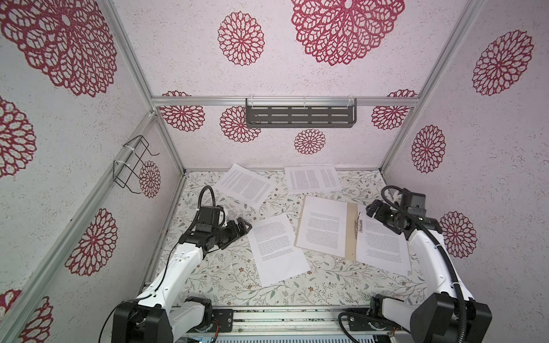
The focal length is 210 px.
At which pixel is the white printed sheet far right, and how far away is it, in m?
(299, 179), 1.191 m
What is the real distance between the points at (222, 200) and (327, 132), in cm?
65.0
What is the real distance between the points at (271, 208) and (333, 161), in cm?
48.3
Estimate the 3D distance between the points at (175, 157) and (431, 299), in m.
1.209
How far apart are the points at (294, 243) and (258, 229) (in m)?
0.180
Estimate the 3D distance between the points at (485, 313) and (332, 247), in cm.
56.3
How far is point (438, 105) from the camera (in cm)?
86.4
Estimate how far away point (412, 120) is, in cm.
101.2
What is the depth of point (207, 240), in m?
0.595
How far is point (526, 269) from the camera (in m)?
0.575
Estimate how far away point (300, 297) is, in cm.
80.6
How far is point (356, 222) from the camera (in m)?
0.995
